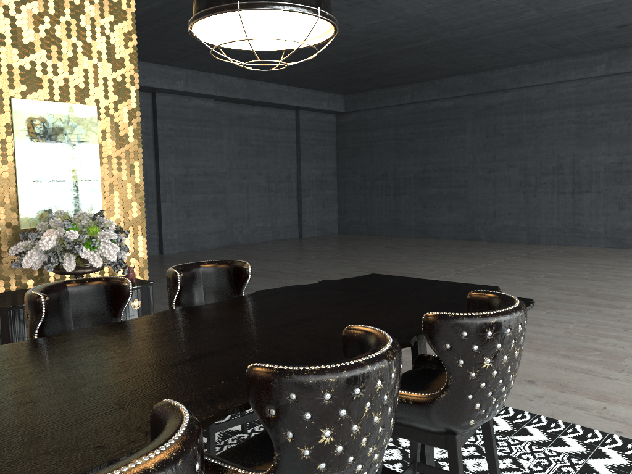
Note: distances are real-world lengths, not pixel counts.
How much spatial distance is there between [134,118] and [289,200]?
36.3ft

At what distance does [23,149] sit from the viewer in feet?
14.9

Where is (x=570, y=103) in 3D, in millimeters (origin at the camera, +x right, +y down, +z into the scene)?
(5879, -2958, 12639)

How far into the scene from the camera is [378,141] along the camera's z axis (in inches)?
646

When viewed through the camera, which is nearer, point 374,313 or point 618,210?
point 374,313

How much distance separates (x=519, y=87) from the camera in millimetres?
13341

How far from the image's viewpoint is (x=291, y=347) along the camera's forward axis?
207 centimetres

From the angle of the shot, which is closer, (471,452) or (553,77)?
(471,452)

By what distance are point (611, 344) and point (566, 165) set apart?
8.70 metres

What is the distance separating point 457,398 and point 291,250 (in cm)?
1147

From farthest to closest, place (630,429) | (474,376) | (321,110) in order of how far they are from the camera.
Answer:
(321,110) > (630,429) > (474,376)

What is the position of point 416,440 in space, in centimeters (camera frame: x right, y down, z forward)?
(36, 75, 198)

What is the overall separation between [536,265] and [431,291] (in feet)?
25.4

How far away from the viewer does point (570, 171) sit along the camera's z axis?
41.8 ft

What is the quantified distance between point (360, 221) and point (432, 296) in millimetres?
14178

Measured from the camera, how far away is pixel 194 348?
2.08 metres

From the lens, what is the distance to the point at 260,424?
3.53 meters

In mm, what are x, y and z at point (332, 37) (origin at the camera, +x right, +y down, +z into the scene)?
(74, -842, 2381)

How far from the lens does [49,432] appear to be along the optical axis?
4.53 feet

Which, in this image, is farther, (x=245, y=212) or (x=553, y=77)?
(x=245, y=212)

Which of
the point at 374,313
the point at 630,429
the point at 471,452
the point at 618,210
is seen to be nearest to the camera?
the point at 374,313

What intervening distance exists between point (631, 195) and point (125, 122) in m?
11.0

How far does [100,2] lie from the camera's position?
16.4 feet
